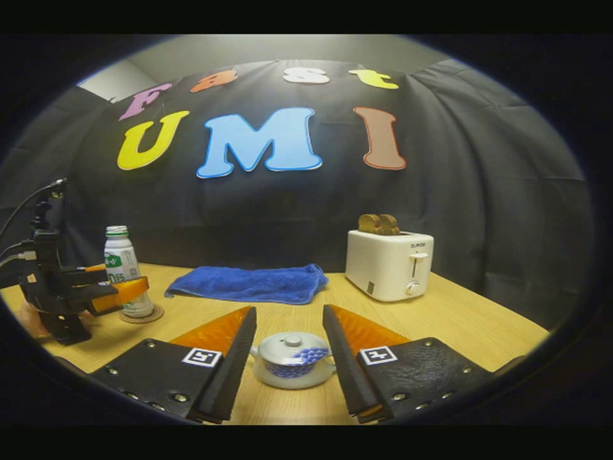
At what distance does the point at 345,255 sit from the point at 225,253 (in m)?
0.355

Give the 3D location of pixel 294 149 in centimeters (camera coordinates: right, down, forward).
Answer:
(-2.9, -26.6, 54.6)

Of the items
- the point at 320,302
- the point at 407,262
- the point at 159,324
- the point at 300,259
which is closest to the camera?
the point at 159,324

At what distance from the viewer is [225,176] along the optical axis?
0.544 metres

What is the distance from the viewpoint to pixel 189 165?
54.0cm

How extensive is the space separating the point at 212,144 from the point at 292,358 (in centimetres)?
65.9

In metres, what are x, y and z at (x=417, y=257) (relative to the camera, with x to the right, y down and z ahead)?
(0.203, 0.054, 0.323)

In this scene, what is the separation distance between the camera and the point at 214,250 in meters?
0.565

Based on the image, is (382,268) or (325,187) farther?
(325,187)

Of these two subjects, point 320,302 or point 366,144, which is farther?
point 366,144

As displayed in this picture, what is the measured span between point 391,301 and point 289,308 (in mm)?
207

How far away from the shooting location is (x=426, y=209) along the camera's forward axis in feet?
1.855

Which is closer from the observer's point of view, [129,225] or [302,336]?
[302,336]

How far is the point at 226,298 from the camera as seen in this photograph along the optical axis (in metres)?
0.373

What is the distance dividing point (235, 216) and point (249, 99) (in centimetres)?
48.8

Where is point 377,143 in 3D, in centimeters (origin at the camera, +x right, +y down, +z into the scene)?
(23.1, -30.5, 55.3)

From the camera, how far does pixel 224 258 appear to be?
22.40 inches

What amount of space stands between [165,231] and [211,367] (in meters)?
0.662

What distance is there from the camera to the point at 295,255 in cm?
57.2

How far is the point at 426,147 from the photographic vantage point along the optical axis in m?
0.543

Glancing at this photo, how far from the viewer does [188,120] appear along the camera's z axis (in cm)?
54.3

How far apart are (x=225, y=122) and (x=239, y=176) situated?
241mm

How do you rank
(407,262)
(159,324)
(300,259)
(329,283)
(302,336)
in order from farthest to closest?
(300,259) → (329,283) → (407,262) → (159,324) → (302,336)
